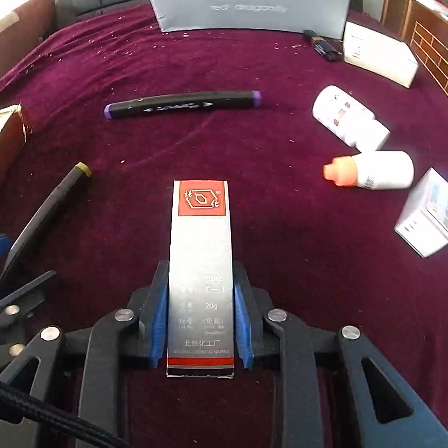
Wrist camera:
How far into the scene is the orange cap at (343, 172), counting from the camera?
Somewhere near 14.6 cm.

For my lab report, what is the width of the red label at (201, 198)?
Just about 2.2 cm.

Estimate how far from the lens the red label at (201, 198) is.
11.9 cm from the camera.

